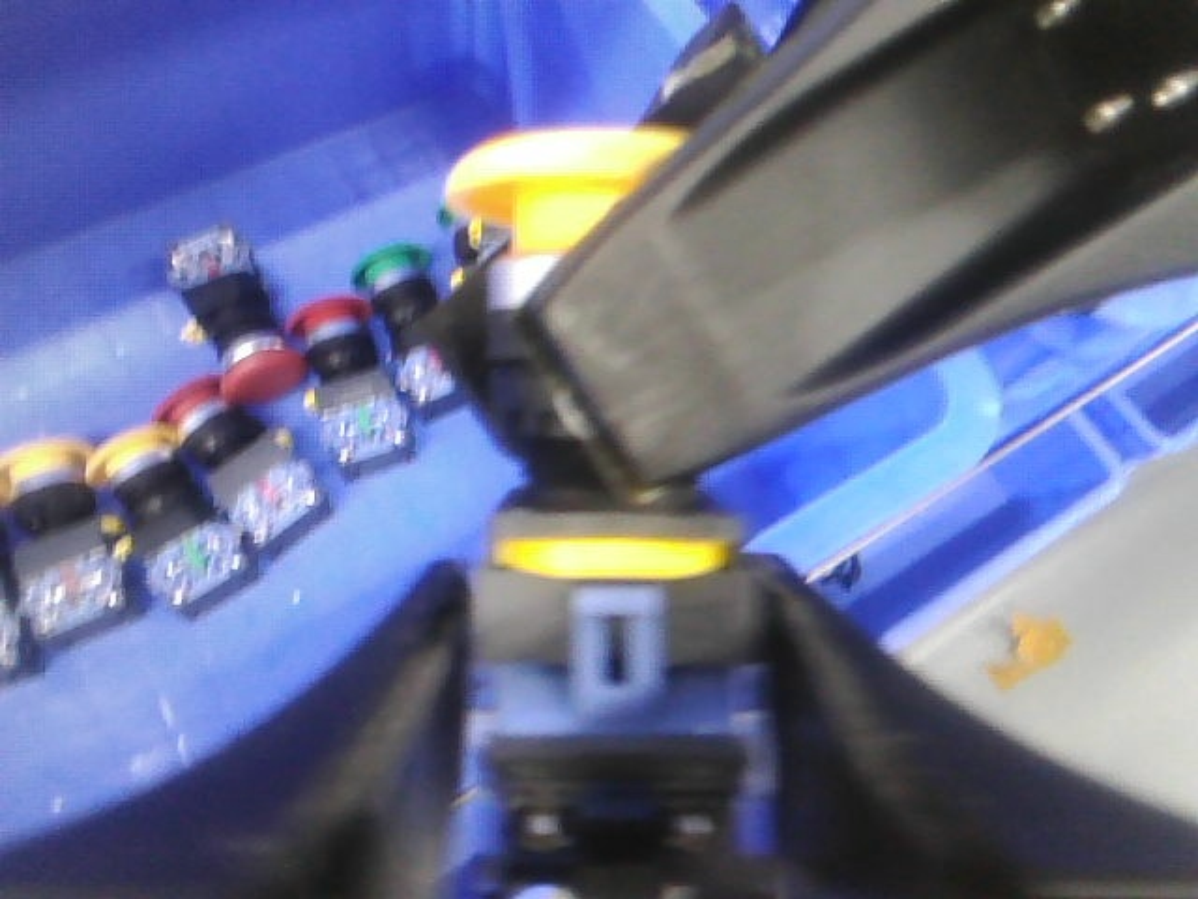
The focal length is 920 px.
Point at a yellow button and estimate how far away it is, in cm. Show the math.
Pixel: (611, 557)
Edges: (493, 558), (730, 558)
Size in the image = 730 - 493 = 237 px
Real size ≈ 2.6 cm
Depth = focal length * real size / size in the image = 920 * 2.6 / 237 = 10.1 cm
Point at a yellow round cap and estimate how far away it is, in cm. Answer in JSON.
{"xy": [553, 173], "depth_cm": 9.8}
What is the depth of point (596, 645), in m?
0.097
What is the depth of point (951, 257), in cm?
9.2
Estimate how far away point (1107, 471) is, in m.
0.903
